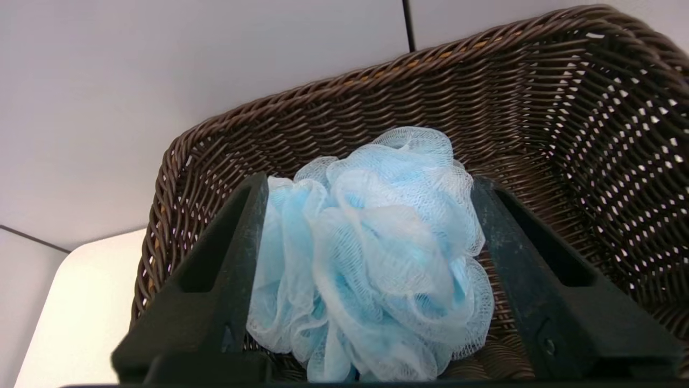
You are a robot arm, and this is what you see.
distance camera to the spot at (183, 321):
0.069 metres.
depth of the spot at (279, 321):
0.158 metres.
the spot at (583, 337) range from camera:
0.067 metres.
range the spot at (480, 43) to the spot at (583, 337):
0.189 metres.
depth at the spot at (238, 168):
0.262 metres.
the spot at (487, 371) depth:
0.186 metres.
